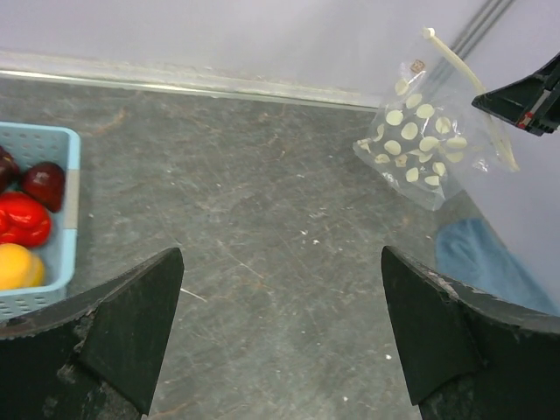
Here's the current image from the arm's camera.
Prompt: Camera-to-spot at (96, 126) range?
A) 0.919 meters
B) 0.532 meters
Response: B)

Prompt: What's the camera depth reading for the spot at (156, 87)?
A) 0.153 meters
B) 0.633 meters
C) 0.312 meters
Response: B)

Prompt: i need the depth for the spot at (518, 200)
A) 0.783 meters
B) 0.425 meters
Response: A)

Prompt: Estimate the distance between the camera and the spot at (321, 294).
A) 0.511 meters
B) 0.841 meters
Response: A)

Prompt: Tell me how far into the scene the spot at (100, 400) sits, measured from the camera.
A) 0.083 meters
B) 0.124 meters
C) 0.055 meters
Response: A)

Prompt: Say the depth of the spot at (6, 217).
A) 0.226 meters
B) 0.352 meters
Response: B)

Prompt: What distance separates the spot at (80, 351) from the camera?
A) 0.226 meters
B) 0.393 meters
C) 0.075 meters
D) 0.130 meters
Response: C)

Prompt: Let me check the distance from the spot at (100, 400) to the spot at (518, 200).
A) 0.915 meters
B) 0.648 meters
Response: A)

